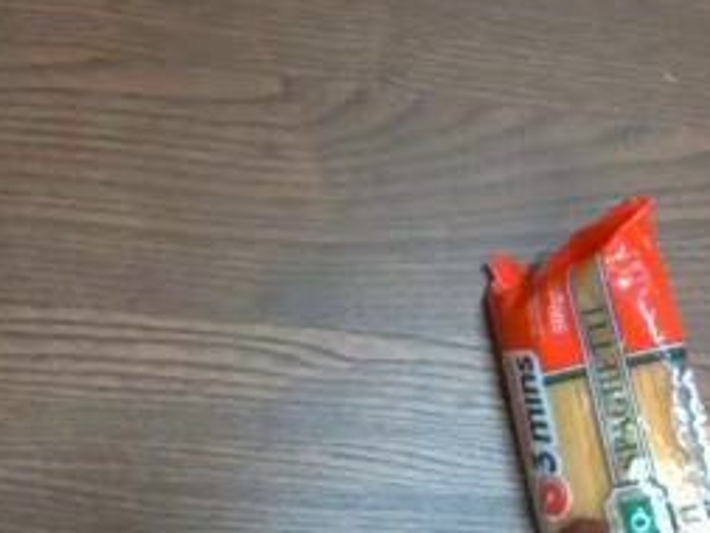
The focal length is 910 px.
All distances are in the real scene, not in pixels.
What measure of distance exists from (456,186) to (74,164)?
0.174 meters

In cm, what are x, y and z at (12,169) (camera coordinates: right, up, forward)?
(-15.0, 4.2, 42.2)

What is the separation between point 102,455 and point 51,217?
10.8 centimetres

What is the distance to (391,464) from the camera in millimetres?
396

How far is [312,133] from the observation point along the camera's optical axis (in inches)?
17.34

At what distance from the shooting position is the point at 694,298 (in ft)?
1.421

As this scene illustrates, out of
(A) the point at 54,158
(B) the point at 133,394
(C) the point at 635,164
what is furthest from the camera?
(C) the point at 635,164

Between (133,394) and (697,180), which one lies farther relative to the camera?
(697,180)

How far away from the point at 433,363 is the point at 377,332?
29mm

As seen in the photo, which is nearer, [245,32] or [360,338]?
[360,338]

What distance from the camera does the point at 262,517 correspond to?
38.5cm

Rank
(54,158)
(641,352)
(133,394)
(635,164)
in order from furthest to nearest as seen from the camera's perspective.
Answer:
(635,164)
(54,158)
(133,394)
(641,352)

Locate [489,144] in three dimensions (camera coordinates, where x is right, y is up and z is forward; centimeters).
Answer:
(6.6, 5.9, 44.8)

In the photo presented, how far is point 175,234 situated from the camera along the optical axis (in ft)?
1.376

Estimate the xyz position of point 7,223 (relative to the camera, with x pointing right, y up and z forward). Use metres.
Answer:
(-0.150, 0.018, 0.414)

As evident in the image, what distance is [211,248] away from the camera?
41.9 cm

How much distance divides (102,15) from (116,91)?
39 millimetres

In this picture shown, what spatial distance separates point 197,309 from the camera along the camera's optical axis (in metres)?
0.410

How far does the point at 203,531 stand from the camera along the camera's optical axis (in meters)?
0.381

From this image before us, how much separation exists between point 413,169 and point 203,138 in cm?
9.8

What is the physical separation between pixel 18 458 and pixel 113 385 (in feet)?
0.157

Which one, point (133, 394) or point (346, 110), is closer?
point (133, 394)

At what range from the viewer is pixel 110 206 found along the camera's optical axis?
1.381ft
